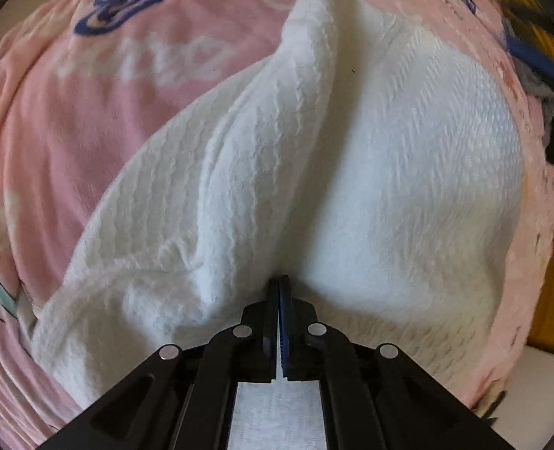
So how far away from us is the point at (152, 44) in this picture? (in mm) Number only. 170
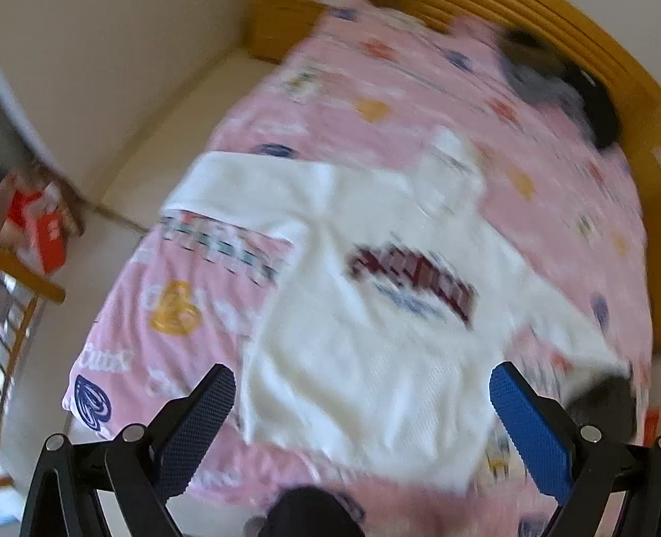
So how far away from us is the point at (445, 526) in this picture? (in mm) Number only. 527
